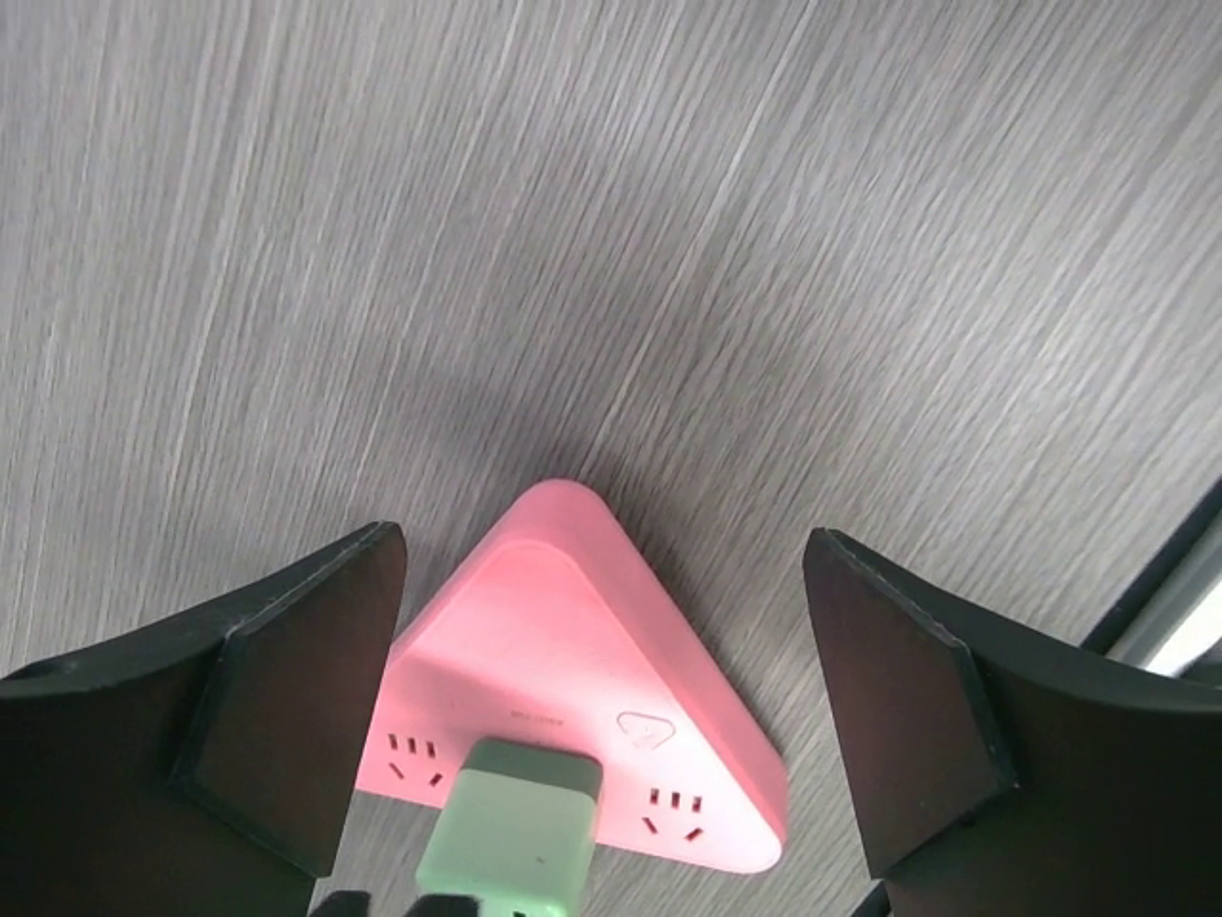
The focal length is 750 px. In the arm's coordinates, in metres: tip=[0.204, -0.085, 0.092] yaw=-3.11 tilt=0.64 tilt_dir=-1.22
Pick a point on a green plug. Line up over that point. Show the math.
Green plug: pixel (510, 845)
Going straight down, the gripper lands at: (666, 448)
Error right in the image ≈ -0.028 m
Error up in the image ≈ -0.092 m
Image right, in the arm's axes = (cos(yaw), sin(yaw)) = (cos(-3.11), sin(-3.11)) = (-1.000, -0.032)
Image up, in the arm's axes = (-sin(yaw), cos(yaw)) = (0.032, -1.000)
Move = error right × image right + error up × image up = -0.028 × (-1.000, -0.032) + (-0.092) × (0.032, -1.000) = (0.025, 0.093) m
Goal = tip + move = (0.204, -0.085) + (0.025, 0.093) = (0.229, 0.008) m
Distance to move = √(0.025² + 0.093²) = 0.096 m
Lined up to begin with (within 0.02 m)? 0.096 ≥ 0.02, so no
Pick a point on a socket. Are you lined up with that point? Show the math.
Socket: pixel (554, 644)
Going straight down, the gripper lands at: (666, 448)
Error right in the image ≈ -0.021 m
Error up in the image ≈ -0.044 m
Image right, in the arm's axes = (cos(yaw), sin(yaw)) = (cos(-3.11), sin(-3.11)) = (-1.000, -0.032)
Image up, in the arm's axes = (-sin(yaw), cos(yaw)) = (0.032, -1.000)
Move = error right × image right + error up × image up = -0.021 × (-1.000, -0.032) + (-0.044) × (0.032, -1.000) = (0.020, 0.045) m
Goal = tip + move = (0.204, -0.085) + (0.020, 0.045) = (0.224, -0.040) m
Distance to move = √(0.020² + 0.045²) = 0.049 m
Lined up (within 0.02 m)? 0.049 ≥ 0.02, so no
